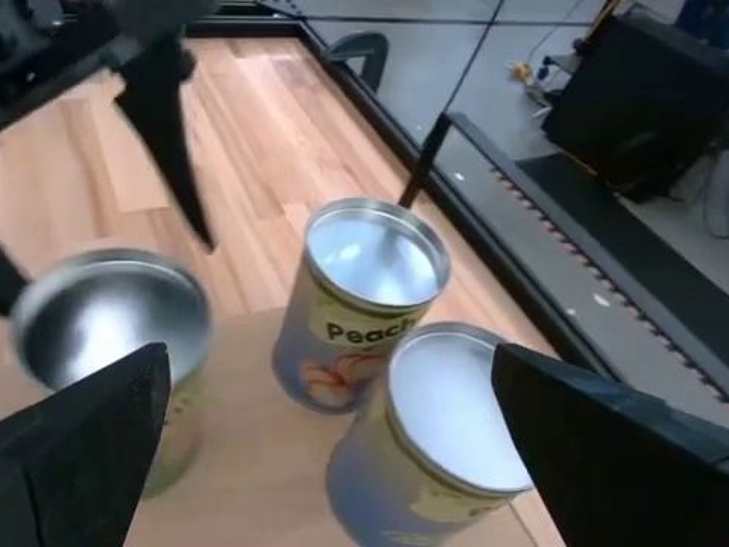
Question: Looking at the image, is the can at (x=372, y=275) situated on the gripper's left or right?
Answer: right

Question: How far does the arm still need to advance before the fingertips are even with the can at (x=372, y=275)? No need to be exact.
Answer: roughly 4 in

